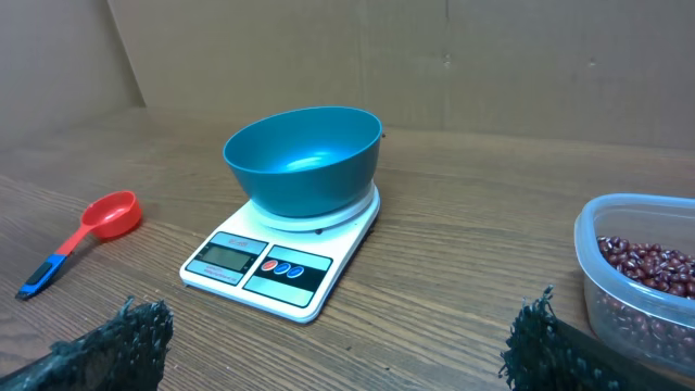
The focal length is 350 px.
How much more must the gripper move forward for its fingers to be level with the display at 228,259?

22 centimetres.

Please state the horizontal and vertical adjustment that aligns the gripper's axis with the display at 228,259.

Left 12 centimetres; down 13 centimetres.

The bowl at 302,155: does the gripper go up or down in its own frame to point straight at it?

Down.

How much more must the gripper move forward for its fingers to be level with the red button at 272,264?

20 centimetres.

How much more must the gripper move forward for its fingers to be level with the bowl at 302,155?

36 centimetres.

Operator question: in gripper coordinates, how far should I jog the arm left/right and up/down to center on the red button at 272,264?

Left 7 centimetres; down 13 centimetres.

